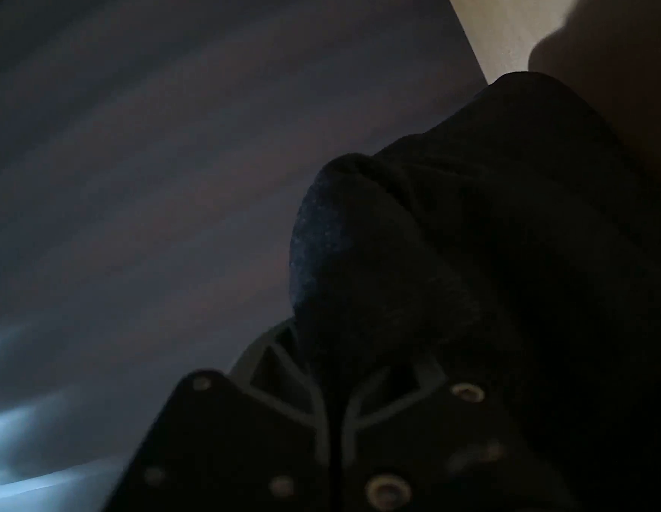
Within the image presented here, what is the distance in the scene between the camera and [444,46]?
2.465 ft

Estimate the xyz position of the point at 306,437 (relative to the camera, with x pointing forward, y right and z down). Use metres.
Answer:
(0.068, -0.004, 0.033)

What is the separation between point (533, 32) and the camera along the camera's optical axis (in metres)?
0.21

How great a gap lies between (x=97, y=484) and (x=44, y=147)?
0.95m

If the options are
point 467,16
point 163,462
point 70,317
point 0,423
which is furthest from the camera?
point 0,423

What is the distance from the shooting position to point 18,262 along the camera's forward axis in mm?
810

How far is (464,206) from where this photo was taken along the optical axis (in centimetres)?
13.2

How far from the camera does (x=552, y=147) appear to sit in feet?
0.50

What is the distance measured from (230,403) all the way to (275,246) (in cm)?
77.0

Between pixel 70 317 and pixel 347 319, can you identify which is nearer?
pixel 347 319

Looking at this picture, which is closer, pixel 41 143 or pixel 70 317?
pixel 41 143

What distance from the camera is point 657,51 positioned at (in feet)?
0.46

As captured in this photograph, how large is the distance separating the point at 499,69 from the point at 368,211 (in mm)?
241

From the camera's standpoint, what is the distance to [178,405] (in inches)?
2.86

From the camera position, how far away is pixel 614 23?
0.15m

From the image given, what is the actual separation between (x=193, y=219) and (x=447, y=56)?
680 mm

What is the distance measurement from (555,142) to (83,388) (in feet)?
3.71

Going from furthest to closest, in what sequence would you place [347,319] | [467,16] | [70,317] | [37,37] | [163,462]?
[70,317] → [37,37] → [467,16] → [347,319] → [163,462]

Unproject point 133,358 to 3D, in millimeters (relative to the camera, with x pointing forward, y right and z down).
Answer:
(888, -483, 258)

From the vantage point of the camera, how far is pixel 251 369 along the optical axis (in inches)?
3.43

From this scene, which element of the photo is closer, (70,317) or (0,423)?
(70,317)

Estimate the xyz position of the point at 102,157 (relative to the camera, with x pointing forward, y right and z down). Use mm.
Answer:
(754, -505, -208)

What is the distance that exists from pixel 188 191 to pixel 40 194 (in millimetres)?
357
